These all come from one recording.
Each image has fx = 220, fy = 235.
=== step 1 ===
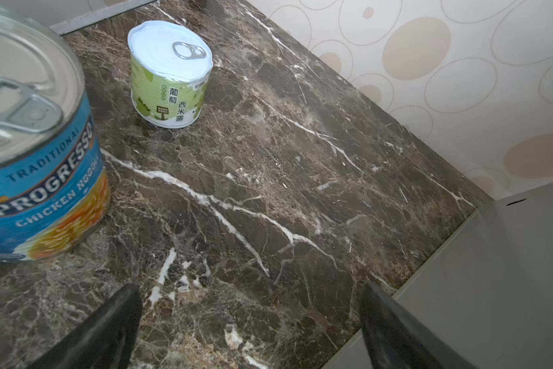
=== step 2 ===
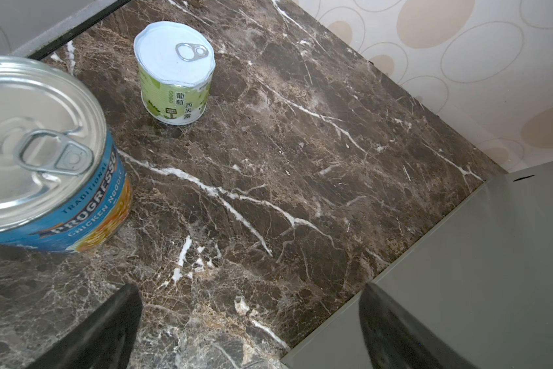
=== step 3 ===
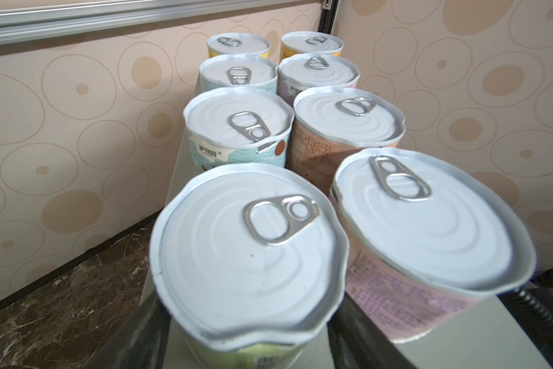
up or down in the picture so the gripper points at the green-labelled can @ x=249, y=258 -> up
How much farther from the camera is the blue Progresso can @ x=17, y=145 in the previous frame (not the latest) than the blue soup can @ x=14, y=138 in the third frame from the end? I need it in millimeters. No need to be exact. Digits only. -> 24
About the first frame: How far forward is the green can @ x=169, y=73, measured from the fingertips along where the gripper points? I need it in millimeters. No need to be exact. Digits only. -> 144
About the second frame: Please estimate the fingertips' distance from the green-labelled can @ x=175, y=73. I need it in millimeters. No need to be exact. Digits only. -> 190
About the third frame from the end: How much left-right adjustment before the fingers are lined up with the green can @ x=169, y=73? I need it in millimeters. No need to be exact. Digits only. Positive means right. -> -65
